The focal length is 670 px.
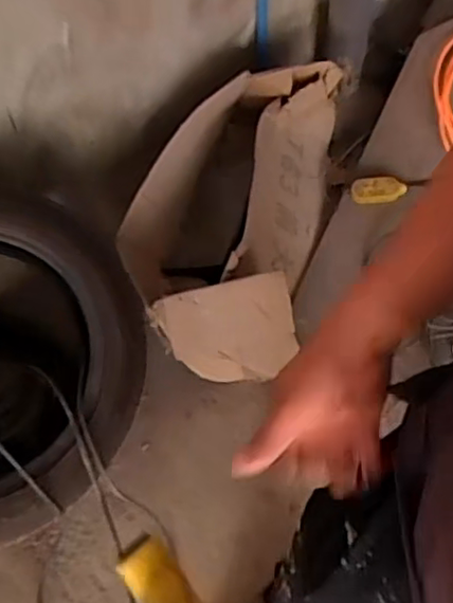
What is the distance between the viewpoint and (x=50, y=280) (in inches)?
55.99

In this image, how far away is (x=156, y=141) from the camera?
1562mm

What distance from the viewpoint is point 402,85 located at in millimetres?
1562

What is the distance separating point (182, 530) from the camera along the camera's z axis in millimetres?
1358

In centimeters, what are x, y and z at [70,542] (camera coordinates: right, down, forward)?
(-28.9, 44.2, 131.2)

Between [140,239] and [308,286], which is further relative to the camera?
[308,286]

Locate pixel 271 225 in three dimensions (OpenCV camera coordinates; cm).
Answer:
(10.0, -16.9, 146.5)

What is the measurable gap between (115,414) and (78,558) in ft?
0.952

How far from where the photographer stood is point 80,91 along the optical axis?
1.370 m

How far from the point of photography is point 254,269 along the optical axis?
1410 mm

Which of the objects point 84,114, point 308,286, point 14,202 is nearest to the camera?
point 14,202

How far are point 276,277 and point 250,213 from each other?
17.4cm

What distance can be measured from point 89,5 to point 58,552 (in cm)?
103.4

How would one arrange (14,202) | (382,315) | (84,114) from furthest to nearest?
(84,114)
(14,202)
(382,315)

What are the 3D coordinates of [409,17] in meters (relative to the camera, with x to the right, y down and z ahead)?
(0.483, -0.748, 1.668)

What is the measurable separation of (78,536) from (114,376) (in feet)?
1.044

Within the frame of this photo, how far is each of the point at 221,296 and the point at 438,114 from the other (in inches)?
27.24

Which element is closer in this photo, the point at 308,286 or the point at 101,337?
the point at 101,337

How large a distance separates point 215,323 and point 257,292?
0.345 ft

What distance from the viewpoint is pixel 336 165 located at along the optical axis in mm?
1645

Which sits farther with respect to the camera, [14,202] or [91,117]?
[91,117]

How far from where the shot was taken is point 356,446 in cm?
55.2

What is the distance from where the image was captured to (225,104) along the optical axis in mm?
1395
